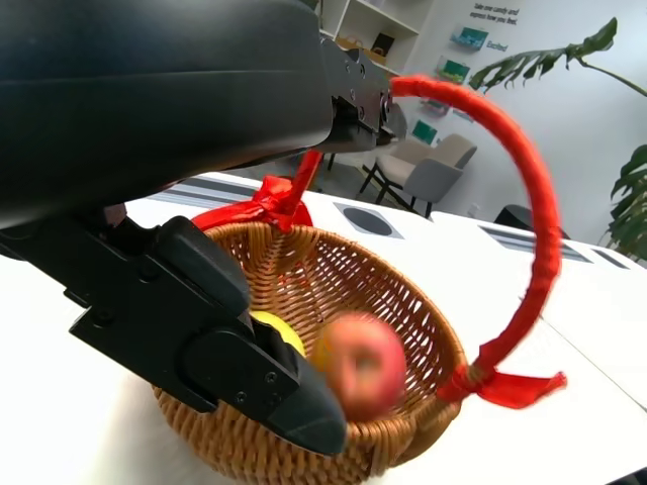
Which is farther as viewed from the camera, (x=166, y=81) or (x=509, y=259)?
(x=509, y=259)

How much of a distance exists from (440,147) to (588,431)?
3023 mm

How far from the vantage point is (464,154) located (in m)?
2.965

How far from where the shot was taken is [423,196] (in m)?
2.926

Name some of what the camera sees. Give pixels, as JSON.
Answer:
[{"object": "basket", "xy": [398, 299]}, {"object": "handle", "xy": [537, 217]}, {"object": "apple", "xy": [361, 364]}]

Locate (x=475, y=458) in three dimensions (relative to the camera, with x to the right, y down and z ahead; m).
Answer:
(0.108, 0.159, 0.292)

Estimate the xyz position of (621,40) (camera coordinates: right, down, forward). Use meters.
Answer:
(1.733, -1.198, 2.354)

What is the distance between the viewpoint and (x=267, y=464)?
0.544 ft

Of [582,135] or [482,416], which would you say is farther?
[582,135]

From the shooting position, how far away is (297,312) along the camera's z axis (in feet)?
1.000

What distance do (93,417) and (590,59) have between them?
3126mm

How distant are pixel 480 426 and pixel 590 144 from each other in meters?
2.701

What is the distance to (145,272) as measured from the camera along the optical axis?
85mm

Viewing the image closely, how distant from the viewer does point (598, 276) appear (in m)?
0.854

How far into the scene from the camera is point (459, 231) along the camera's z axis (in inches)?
29.62

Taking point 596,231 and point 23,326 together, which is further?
point 596,231

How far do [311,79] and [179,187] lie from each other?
45.2 centimetres

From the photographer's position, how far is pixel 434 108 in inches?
137.42
